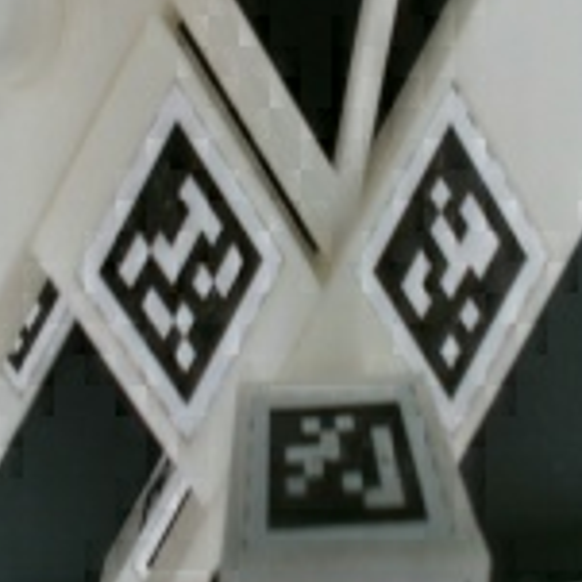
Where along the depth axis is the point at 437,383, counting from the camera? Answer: 11.1 centimetres.
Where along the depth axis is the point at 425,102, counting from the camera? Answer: 10.9 centimetres.
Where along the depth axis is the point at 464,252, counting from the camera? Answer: 11.0 centimetres.
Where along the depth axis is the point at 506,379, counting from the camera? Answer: 21.0 centimetres.
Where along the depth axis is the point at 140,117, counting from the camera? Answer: 10.3 centimetres.
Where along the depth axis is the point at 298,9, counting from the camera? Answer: 19.8 centimetres.
